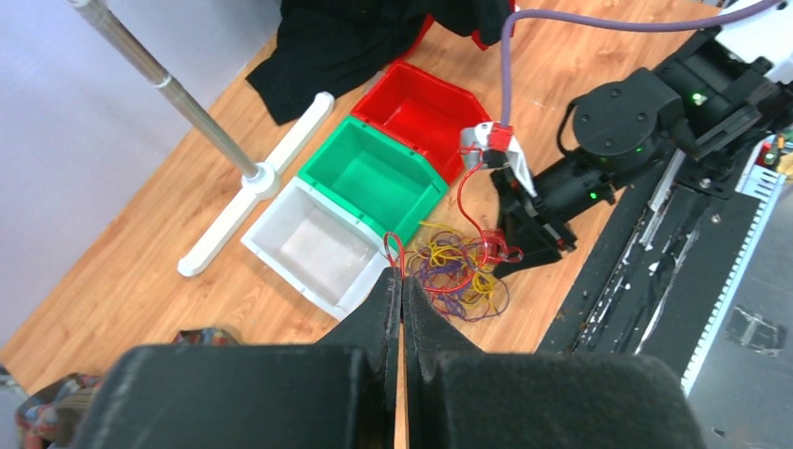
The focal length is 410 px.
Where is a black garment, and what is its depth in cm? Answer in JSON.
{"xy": [342, 36], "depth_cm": 69.2}
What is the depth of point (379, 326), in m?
0.090
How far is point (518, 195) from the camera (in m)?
0.388
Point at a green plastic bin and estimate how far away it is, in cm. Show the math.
Position in the image: (367, 172)
Edges: (325, 141), (427, 215)
Size in the image = √((427 - 325)² + (215 - 141)²) = 126 px
Physical size ≈ 18.4 cm
Depth = focal length × physical size / size in the image = 410 × 18.4 / 126 = 59.9 cm
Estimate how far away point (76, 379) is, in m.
0.552
